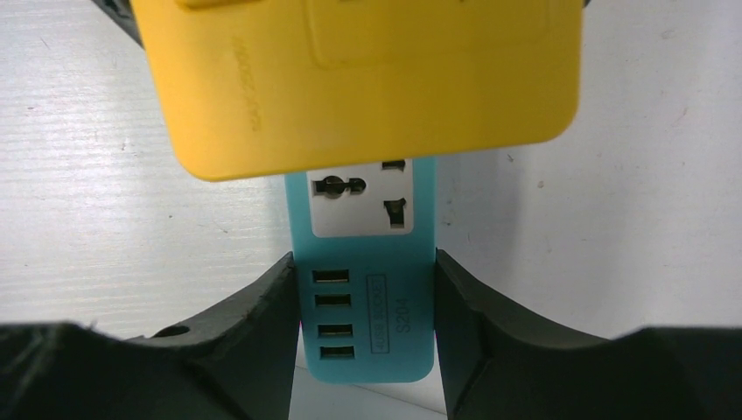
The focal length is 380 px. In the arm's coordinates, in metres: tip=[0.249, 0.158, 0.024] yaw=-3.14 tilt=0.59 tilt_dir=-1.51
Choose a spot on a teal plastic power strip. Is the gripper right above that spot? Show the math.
Teal plastic power strip: pixel (361, 207)
Spot straight below the gripper: (368, 258)
Error right in the image: about -0.001 m
Error up in the image: about 0.027 m
Image right, in the arm's axes = (cos(yaw), sin(yaw)) = (cos(-3.14), sin(-3.14)) = (-1.000, -0.002)
Image up, in the arm's axes = (-sin(yaw), cos(yaw)) = (0.002, -1.000)
Move = error right * image right + error up * image up = -0.001 * (-1.000, -0.002) + 0.027 * (0.002, -1.000) = (0.001, -0.027) m
Target = tip + move = (0.249, 0.158) + (0.001, -0.027) = (0.250, 0.131) m
Distance to move = sqrt(0.001^2 + (-0.027)^2) = 0.027 m
Lined up (within 0.02 m)? 0.027 >= 0.02, so no
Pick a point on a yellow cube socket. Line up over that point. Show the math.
Yellow cube socket: pixel (304, 85)
Spot straight below the gripper: (368, 258)
Error right in the image: about -0.009 m
Error up in the image: about 0.062 m
Image right, in the arm's axes = (cos(yaw), sin(yaw)) = (cos(-3.14), sin(-3.14)) = (-1.000, -0.002)
Image up, in the arm's axes = (-sin(yaw), cos(yaw)) = (0.002, -1.000)
Move = error right * image right + error up * image up = -0.009 * (-1.000, -0.002) + 0.062 * (0.002, -1.000) = (0.009, -0.062) m
Target = tip + move = (0.249, 0.158) + (0.009, -0.062) = (0.258, 0.096) m
Distance to move = sqrt(0.009^2 + (-0.062)^2) = 0.063 m
Lined up before moving (within 0.02 m)? 0.063 >= 0.02, so no
